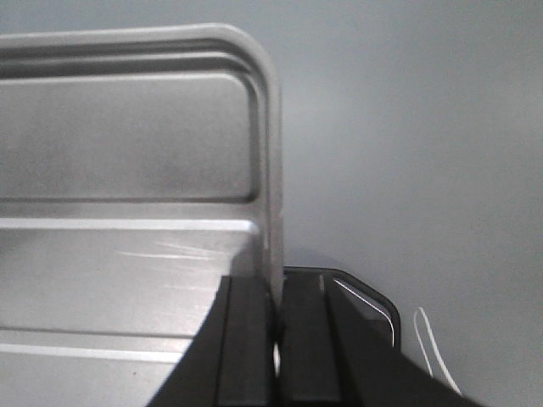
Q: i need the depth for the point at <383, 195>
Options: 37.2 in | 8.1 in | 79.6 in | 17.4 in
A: 37.2 in
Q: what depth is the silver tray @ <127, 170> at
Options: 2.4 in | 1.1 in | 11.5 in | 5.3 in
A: 5.3 in
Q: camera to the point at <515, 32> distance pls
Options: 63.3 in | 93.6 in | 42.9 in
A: 42.9 in
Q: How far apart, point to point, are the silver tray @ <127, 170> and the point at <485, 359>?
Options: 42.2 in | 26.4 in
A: 42.2 in
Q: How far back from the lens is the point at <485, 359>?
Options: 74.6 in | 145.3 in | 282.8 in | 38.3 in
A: 38.3 in
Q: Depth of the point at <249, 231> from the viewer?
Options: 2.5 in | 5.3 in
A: 5.3 in
